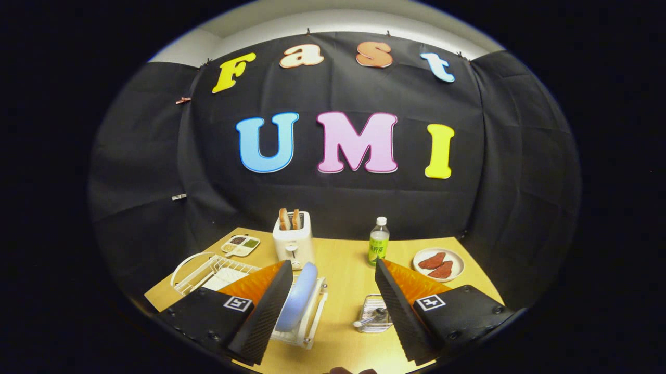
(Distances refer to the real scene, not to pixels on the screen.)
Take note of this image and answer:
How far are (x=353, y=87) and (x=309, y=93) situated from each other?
0.194 meters

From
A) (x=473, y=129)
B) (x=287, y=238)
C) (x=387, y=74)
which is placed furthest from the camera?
(x=473, y=129)

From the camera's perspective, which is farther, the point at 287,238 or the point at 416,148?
the point at 416,148

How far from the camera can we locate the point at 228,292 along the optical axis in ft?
0.243

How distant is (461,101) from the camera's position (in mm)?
602

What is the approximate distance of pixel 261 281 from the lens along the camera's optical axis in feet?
0.318

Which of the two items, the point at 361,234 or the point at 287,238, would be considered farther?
the point at 361,234

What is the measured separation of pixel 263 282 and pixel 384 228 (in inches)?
17.32

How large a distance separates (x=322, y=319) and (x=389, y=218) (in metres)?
0.590

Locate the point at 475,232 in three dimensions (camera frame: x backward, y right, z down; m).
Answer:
(-0.759, 0.841, 0.274)

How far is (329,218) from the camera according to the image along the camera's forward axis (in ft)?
2.548

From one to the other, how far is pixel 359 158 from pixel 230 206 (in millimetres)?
715

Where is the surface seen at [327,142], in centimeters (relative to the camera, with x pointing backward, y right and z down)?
(-67.9, -4.3, -24.8)

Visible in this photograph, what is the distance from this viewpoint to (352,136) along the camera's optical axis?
2.203 ft

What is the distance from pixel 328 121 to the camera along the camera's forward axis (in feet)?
2.143

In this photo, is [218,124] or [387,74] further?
[218,124]

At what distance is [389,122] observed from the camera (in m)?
0.654

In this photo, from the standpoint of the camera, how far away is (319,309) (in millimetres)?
341

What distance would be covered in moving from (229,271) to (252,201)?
0.423 metres

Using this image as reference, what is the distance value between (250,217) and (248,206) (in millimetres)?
73

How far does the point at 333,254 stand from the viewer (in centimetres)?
61.0

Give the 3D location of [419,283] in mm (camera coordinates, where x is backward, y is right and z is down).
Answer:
(-90, 55, 70)

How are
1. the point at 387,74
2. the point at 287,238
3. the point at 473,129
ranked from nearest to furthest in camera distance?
the point at 287,238
the point at 387,74
the point at 473,129
